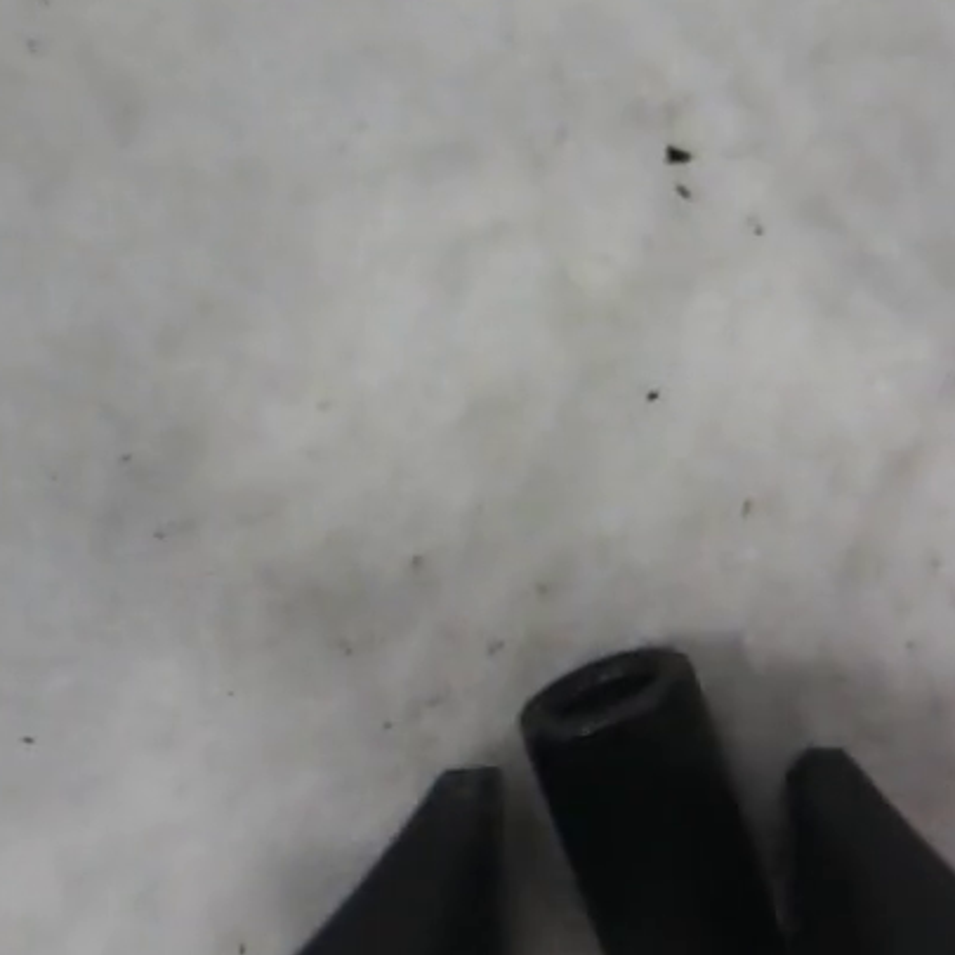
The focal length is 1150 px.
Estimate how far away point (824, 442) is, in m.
0.117
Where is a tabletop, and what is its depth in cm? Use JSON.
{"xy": [227, 331], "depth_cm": 11.6}
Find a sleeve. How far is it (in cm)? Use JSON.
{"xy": [649, 883], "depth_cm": 10.8}
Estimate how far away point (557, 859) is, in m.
0.123
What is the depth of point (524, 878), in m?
0.123
